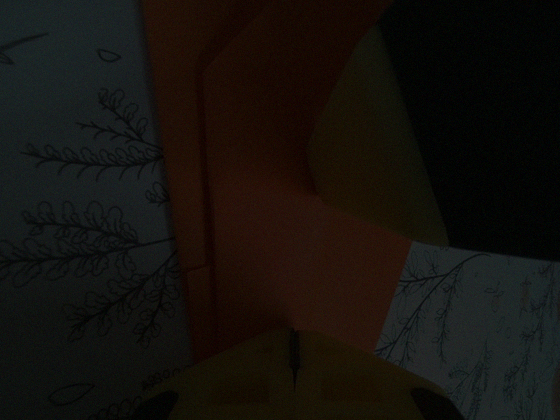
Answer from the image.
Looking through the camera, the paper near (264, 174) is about 3.6 inches away.
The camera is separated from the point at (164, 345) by 3.1 inches.
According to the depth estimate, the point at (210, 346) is 3.3 inches from the camera.
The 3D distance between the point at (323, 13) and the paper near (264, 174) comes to 2.0 inches.
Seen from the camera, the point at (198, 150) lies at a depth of 3.3 inches.
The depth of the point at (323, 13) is 4.1 inches.
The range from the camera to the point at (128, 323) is 2.9 inches.
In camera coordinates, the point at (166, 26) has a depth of 3.2 inches.
